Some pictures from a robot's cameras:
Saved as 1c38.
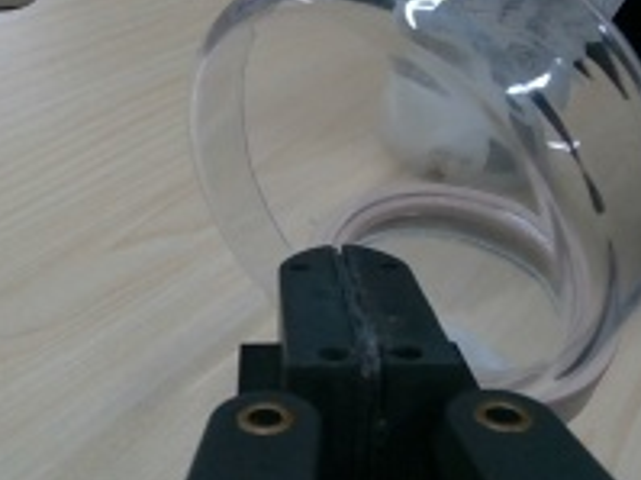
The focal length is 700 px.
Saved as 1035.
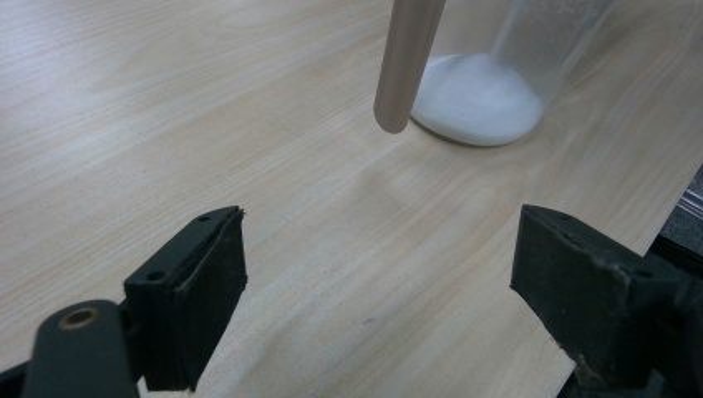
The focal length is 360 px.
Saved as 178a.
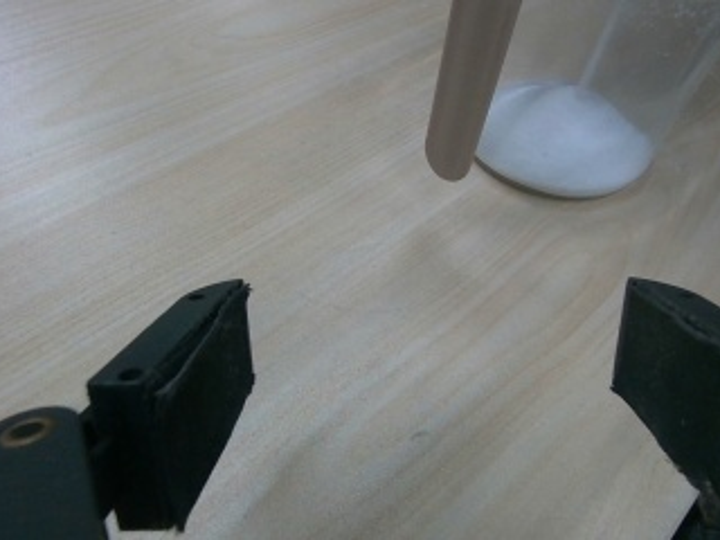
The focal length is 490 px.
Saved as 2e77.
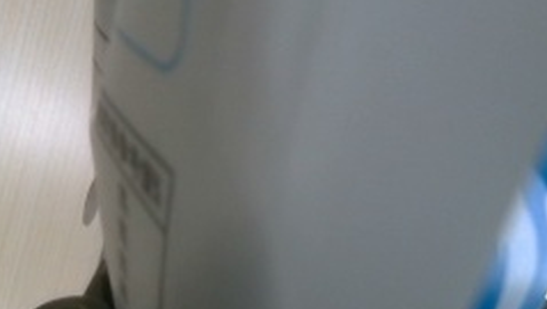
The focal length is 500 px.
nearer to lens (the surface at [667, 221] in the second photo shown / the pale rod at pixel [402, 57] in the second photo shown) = The pale rod at pixel [402, 57] in the second photo shown.
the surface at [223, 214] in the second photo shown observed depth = 8.9 centimetres.
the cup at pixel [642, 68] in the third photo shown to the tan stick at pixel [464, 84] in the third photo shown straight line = 5.6 centimetres.
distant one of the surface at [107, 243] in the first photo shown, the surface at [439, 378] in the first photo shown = The surface at [107, 243] in the first photo shown.
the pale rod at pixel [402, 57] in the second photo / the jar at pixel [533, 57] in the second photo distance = 5.8 centimetres.
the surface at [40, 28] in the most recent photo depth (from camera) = 27.3 centimetres.
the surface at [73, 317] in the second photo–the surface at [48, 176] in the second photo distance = 13.0 centimetres.
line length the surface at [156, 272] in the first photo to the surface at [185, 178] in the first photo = 7.0 centimetres.
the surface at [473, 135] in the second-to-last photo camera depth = 14.0 centimetres.
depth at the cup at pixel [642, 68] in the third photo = 13.6 centimetres.
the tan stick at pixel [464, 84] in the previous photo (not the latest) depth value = 12.8 centimetres.
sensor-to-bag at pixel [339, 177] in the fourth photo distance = 5.2 centimetres.
